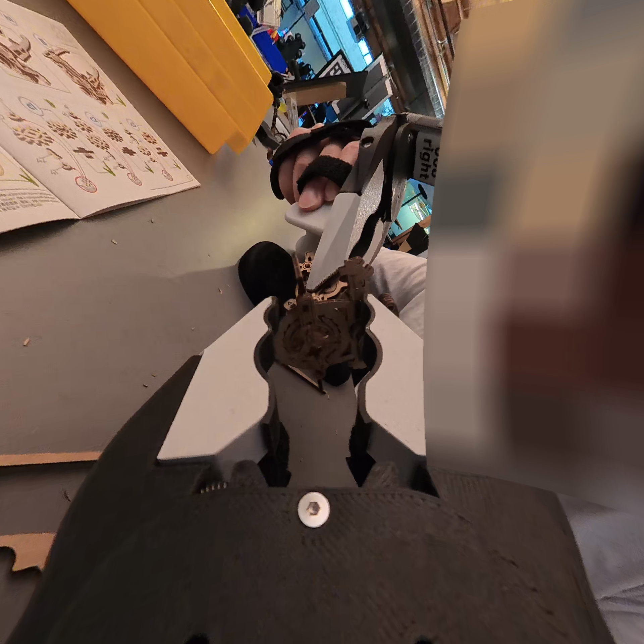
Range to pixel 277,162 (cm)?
22.1 cm
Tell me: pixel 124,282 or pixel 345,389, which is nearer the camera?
pixel 124,282
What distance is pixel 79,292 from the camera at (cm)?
12.8 cm
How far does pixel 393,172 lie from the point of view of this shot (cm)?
19.5 cm
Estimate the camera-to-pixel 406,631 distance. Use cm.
3.8 cm
